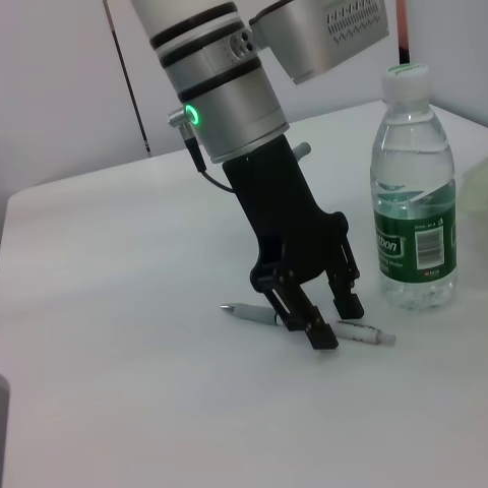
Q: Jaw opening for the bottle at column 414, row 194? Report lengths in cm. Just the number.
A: 5.7
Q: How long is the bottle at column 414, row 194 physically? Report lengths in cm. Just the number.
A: 17.6
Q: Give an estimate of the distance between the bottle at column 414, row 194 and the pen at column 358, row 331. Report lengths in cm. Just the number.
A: 11.3
